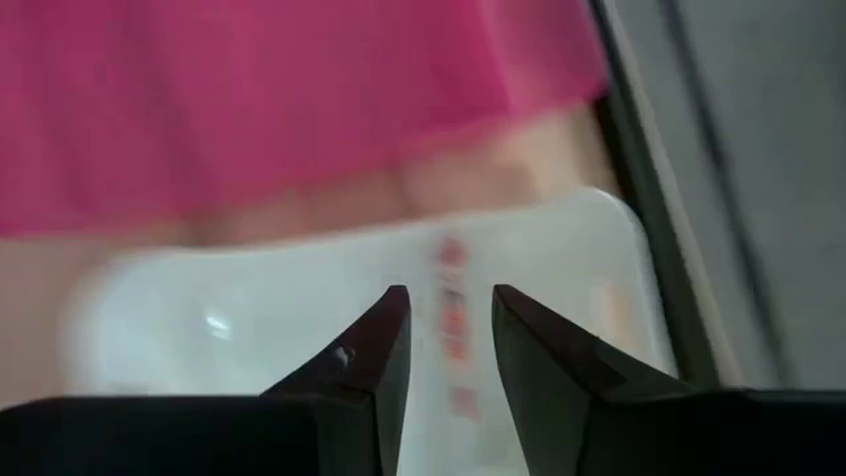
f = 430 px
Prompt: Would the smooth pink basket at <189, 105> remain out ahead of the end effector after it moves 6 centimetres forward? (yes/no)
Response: Yes.

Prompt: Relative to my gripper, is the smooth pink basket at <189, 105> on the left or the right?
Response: Left.

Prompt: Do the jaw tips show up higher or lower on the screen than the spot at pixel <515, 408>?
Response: Higher.

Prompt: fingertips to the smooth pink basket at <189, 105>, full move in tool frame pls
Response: Left: 12.7 centimetres; up: 4.2 centimetres; forward: 12.8 centimetres.

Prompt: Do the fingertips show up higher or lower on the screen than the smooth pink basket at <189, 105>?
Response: Lower.

